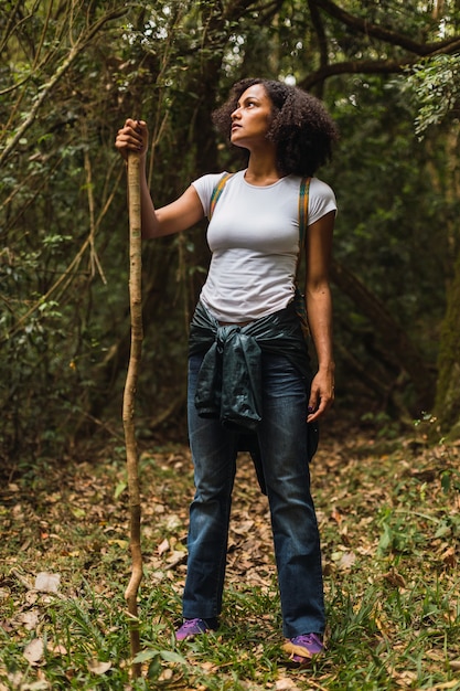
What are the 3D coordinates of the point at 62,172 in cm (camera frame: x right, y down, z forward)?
(-128, -131, 568)

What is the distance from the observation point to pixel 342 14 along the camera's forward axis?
17.7 ft

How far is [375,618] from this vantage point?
10.1ft

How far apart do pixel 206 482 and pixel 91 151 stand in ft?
11.2

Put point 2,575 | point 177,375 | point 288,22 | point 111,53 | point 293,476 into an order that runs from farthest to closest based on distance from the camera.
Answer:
point 177,375 → point 288,22 → point 111,53 → point 2,575 → point 293,476

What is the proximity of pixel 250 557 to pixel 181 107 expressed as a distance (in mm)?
3264

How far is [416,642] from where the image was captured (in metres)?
2.87

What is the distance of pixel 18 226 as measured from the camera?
5715mm

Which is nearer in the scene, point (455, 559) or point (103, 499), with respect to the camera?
point (455, 559)

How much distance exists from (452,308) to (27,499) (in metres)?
3.58

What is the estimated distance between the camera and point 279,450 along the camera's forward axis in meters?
2.84

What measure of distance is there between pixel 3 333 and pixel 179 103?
2.09 metres

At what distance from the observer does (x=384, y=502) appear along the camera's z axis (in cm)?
474

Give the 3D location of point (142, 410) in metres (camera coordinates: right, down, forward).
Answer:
(-0.93, 0.69, 7.97)

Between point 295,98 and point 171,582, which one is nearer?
point 295,98

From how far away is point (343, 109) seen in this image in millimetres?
7285

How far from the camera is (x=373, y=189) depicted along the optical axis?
340 inches

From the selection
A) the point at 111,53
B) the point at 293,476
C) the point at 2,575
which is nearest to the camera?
the point at 293,476

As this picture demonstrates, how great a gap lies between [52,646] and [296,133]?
2194 millimetres

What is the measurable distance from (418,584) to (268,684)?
110cm

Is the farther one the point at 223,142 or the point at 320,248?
the point at 223,142

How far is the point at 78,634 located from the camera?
2.95 meters

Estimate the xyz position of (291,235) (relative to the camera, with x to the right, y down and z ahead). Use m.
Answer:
(0.24, -0.42, 2.87)
